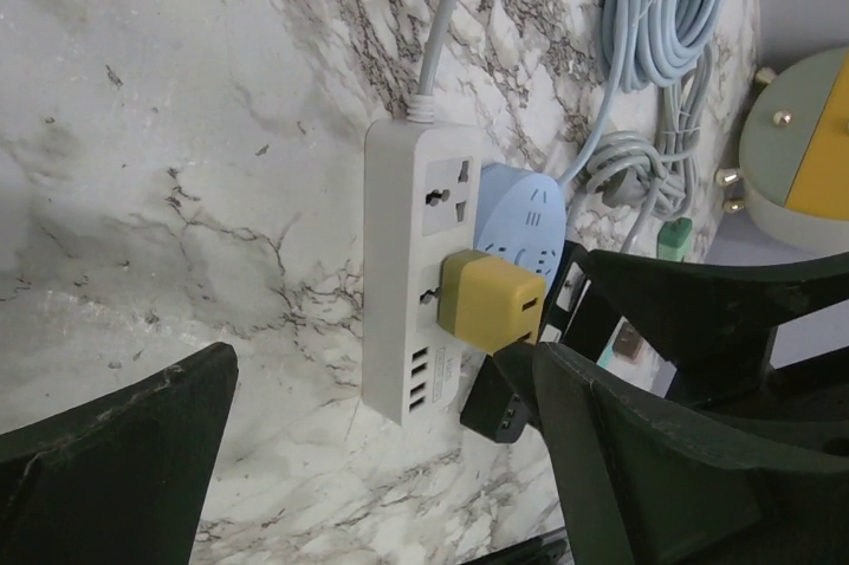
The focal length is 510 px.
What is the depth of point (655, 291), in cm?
25.2
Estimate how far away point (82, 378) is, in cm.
17.4
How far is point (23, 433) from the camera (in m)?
0.080
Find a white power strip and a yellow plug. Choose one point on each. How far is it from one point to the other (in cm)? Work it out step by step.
White power strip: pixel (422, 156), depth ≈ 21.8 cm
Yellow plug: pixel (492, 294), depth ≈ 23.9 cm
Difference across the image ≈ 6.8 cm
Depth difference = 23.9 - 21.8 = 2.1 cm
Total distance = √(difference across the image² + depth difference²) = √(6.8² + 2.1²) = 7.1 cm
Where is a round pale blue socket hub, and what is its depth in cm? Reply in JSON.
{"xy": [519, 203], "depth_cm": 29.2}
